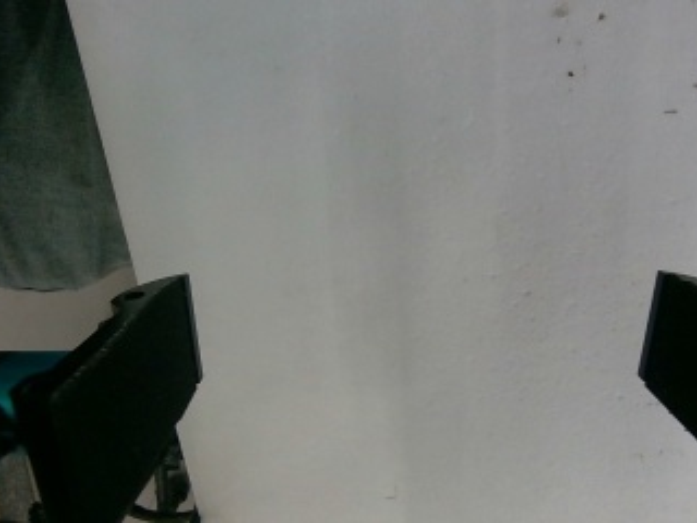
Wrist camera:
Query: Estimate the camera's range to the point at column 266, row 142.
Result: It's roughly 19.2 cm from the lens.
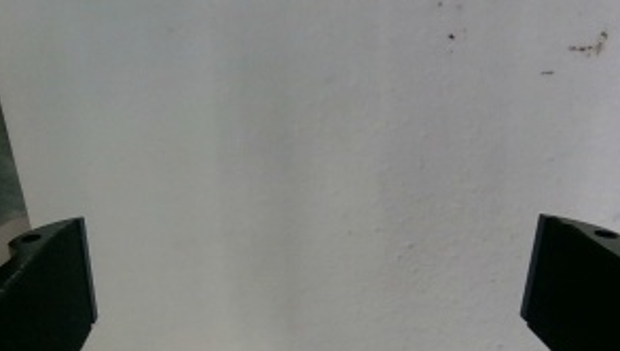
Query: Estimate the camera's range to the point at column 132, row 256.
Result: It's roughly 20.2 cm from the lens.
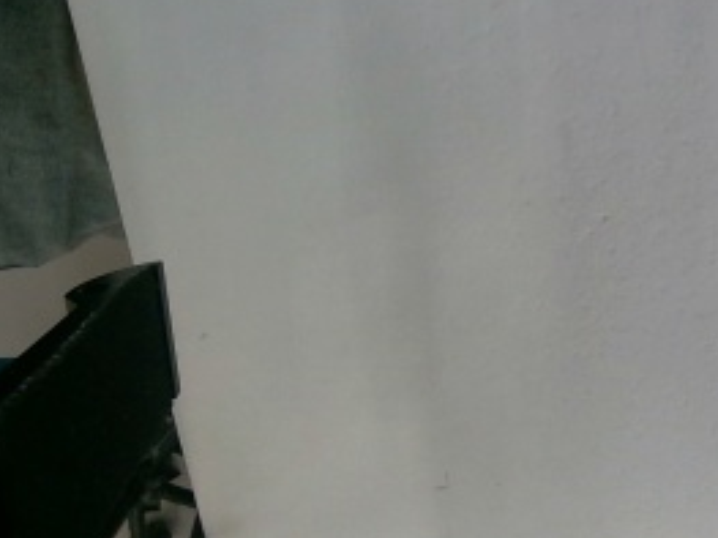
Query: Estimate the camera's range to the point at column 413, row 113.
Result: It's roughly 19.9 cm from the lens.
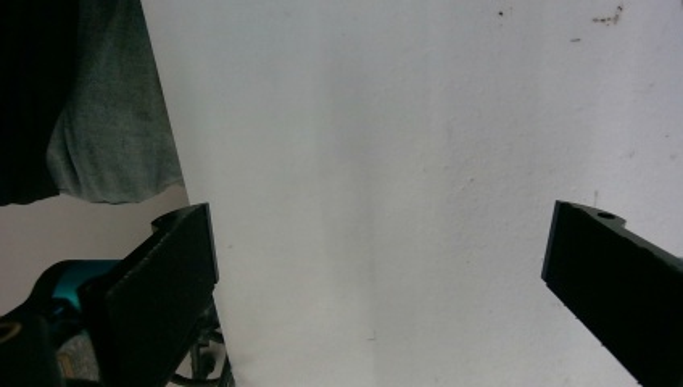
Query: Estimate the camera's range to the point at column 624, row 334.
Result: It's roughly 7.3 cm from the lens.
